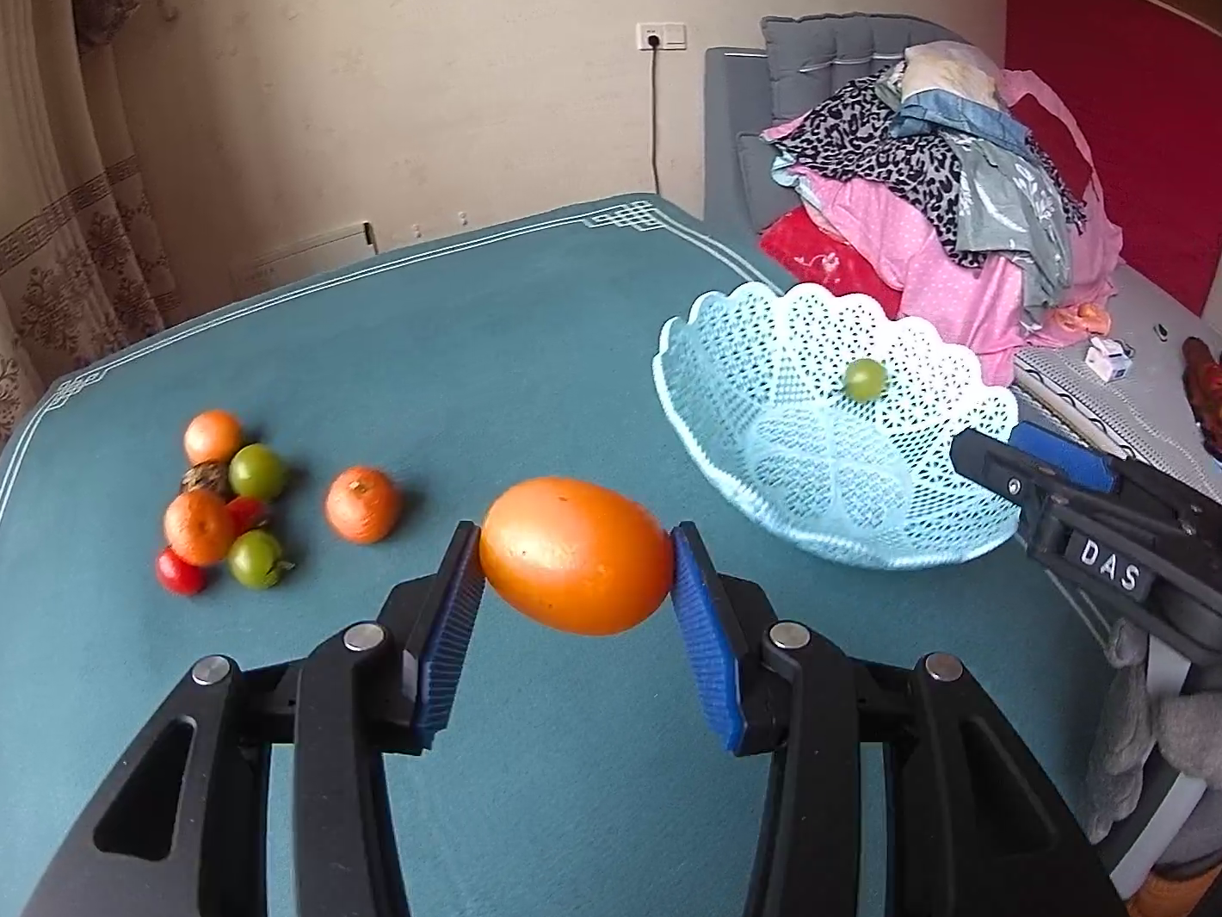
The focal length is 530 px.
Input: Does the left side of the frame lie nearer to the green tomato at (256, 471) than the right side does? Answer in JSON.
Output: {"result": "yes"}
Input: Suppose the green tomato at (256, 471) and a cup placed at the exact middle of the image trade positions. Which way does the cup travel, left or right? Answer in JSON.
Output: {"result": "left"}
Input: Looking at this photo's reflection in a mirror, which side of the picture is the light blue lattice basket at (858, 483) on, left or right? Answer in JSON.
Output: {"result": "left"}
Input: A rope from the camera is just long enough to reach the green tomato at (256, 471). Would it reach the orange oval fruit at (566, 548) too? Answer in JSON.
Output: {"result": "yes"}
